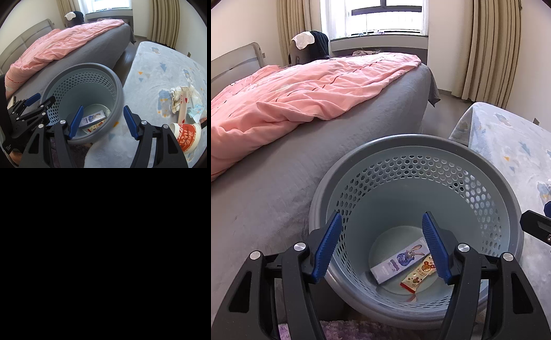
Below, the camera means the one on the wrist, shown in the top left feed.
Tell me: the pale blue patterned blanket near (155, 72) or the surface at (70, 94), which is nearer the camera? Looks like the pale blue patterned blanket near (155, 72).
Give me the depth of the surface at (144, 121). The surface at (144, 121) sits about 7.4cm away.
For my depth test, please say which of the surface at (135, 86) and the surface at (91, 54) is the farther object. The surface at (91, 54) is the more distant one.
